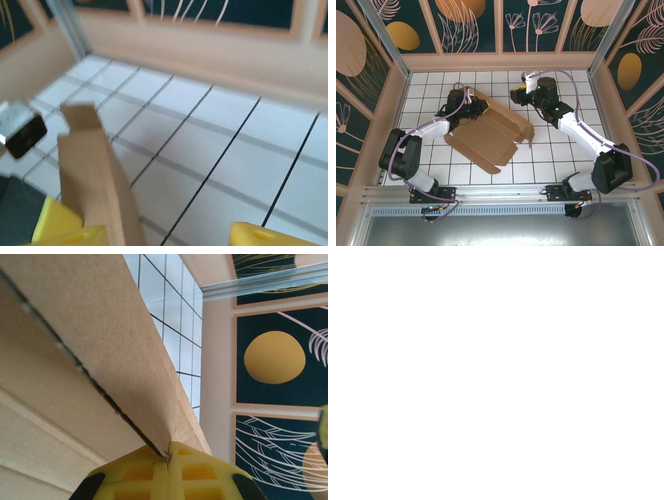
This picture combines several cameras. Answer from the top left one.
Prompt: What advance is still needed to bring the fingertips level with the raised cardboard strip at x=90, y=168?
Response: Still 151 mm.

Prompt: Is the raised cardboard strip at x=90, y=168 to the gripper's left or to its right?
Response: Left, no doubt.

